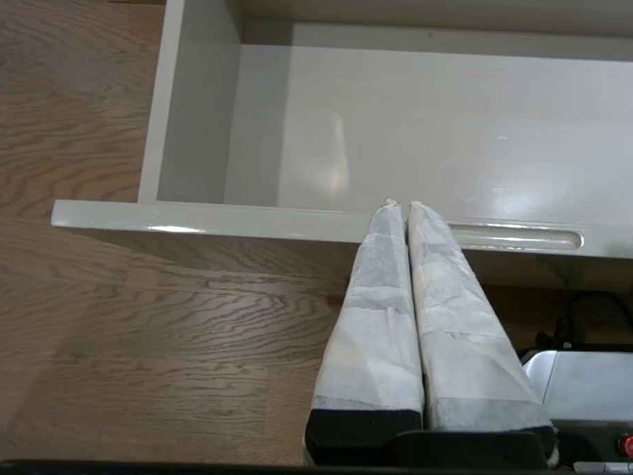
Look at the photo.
Give me the depth of the spot at pixel (170, 417).
Close to 88.1 cm.
I'd like the distance from the camera to the spot at pixel (609, 83).
50.1 cm from the camera.
what depth is the spot at pixel (1, 290) at
About 98.1 cm from the camera.
How far does the spot at pixel (492, 152) lie from the point of view of this shot?
Roughly 50.6 cm.
